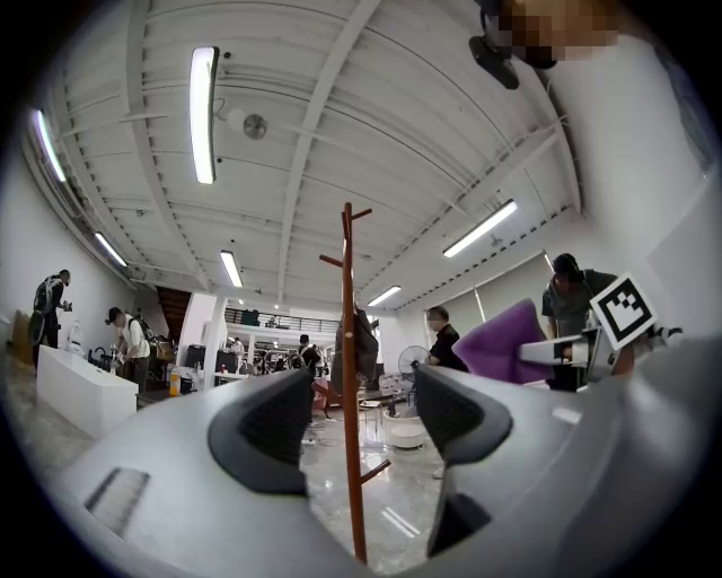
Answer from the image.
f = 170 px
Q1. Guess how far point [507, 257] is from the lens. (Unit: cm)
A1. The camera is 280.2 centimetres from point [507, 257].

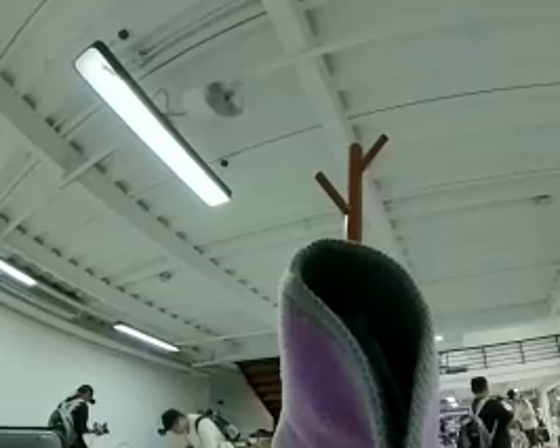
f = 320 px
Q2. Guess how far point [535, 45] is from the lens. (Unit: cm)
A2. The camera is 125.4 centimetres from point [535, 45].

